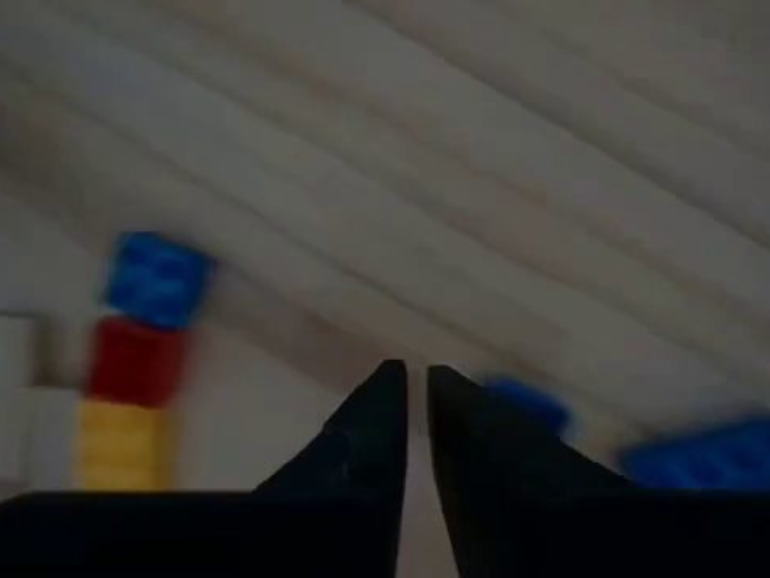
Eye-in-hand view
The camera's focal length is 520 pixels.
Is the red block near (137,350) more than 5 centimeters wide from edge to edge?
nope
Looking through the camera, how would the red block near (137,350) have to move, left/right, up/down and forward/back, to end up at the yellow brick near (122,434)? Report lengths in cm. A rough figure will do.
1 to the left, 4 down, 1 forward
Looking at this image, is the small blue block near (159,280) too wide for a gripper whose fingers open to 7 centimeters?
nope
